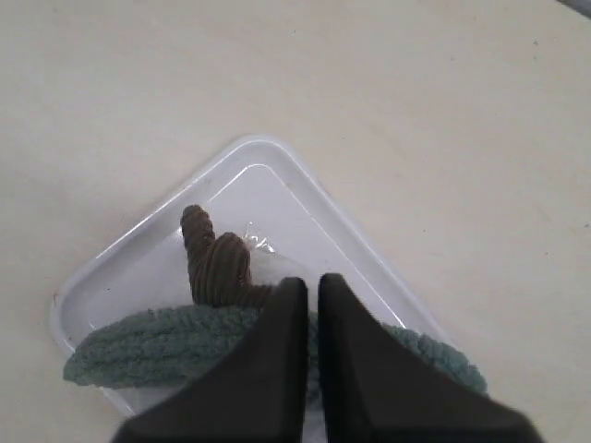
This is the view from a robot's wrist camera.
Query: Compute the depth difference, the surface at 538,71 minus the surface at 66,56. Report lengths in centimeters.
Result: 7 centimeters
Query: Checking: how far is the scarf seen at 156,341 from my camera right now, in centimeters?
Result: 18 centimeters
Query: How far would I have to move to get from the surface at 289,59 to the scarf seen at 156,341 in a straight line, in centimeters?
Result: 23 centimeters
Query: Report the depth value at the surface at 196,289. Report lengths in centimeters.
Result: 18 centimeters
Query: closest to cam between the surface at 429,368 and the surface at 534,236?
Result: the surface at 429,368
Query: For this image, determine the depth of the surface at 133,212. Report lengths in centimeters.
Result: 31 centimeters
